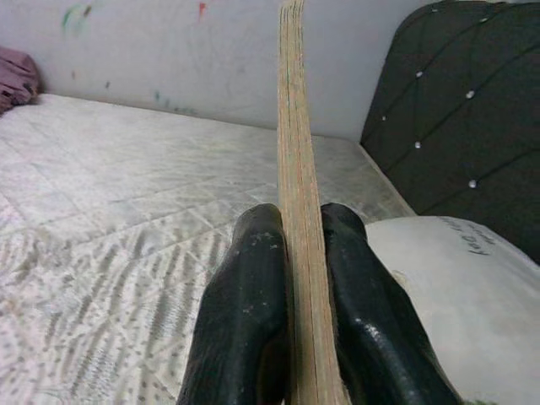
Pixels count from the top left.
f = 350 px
Distance of the point at x=463, y=249 from the lens?
Approximately 55.8 cm

Distance of the point at x=476, y=286 from the lens?
Approximately 48.6 cm

Distance of the point at x=114, y=290 from the lens?
Approximately 55.8 cm

Distance of the point at x=167, y=105 from the lens?
Approximately 131.0 cm

Distance of the point at x=439, y=328 from the lens?
Approximately 45.1 cm

Distance of the point at x=205, y=220 from the lens?
Approximately 76.4 cm

camera to the point at x=70, y=126 distance pls
Approximately 103.9 cm

